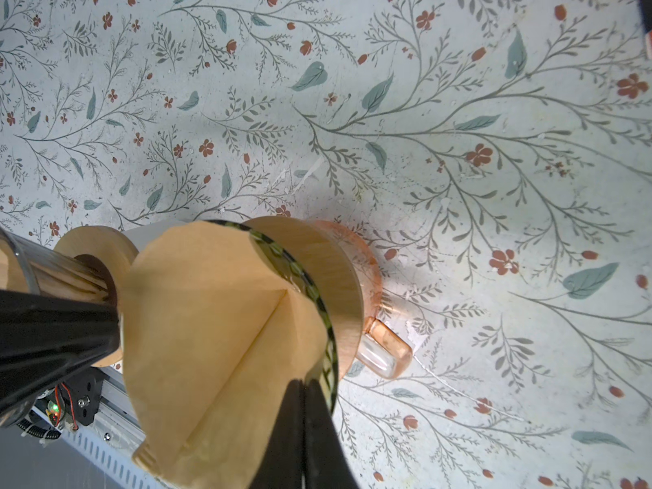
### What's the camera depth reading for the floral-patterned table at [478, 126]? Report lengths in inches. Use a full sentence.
Relative to the camera, the floral-patterned table at [478, 126] sits at a depth of 8.3 in.

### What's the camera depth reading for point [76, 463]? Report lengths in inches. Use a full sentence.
Relative to the camera, point [76, 463] sits at a depth of 13.7 in.

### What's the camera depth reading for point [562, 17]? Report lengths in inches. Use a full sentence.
Relative to the camera, point [562, 17] sits at a depth of 7.6 in.

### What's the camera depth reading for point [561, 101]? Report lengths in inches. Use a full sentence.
Relative to the camera, point [561, 101] sits at a depth of 7.8 in.

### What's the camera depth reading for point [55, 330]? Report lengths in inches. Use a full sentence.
Relative to the camera, point [55, 330] sits at a depth of 3.2 in.

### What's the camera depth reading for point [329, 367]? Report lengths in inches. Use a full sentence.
Relative to the camera, point [329, 367] sits at a depth of 3.7 in.

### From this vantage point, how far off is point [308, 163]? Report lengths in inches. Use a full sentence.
From the lens, point [308, 163] is about 9.6 in away.

